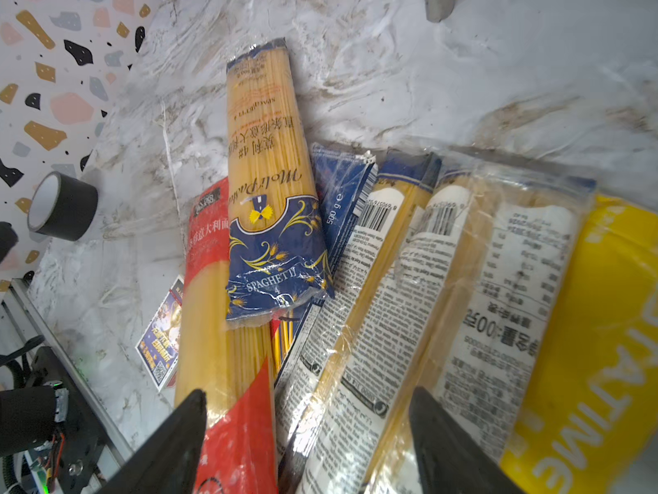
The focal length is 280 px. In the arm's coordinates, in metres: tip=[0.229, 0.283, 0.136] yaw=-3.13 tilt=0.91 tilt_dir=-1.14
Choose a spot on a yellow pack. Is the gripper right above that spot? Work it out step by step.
Yellow pack: pixel (622, 361)
Spot straight below the gripper: (362, 383)
Gap right in the image ~ 0.115 m
Gap up in the image ~ 0.011 m
Image right, in the arm's axes = (cos(yaw), sin(yaw)) = (cos(-3.13), sin(-3.13)) = (-1.000, -0.012)
Image up, in the arm's axes = (-sin(yaw), cos(yaw)) = (0.012, -1.000)
Move = gap right * image right + gap up * image up = 0.115 * (-1.000, -0.012) + 0.011 * (0.012, -1.000) = (-0.115, -0.012) m
Target = tip + move = (0.229, 0.283) + (-0.115, -0.012) = (0.114, 0.271) m
Length of the move = sqrt((-0.115)**2 + (-0.012)**2) = 0.116 m
Lined up (within 0.02 m)? 0.116 >= 0.02, so no
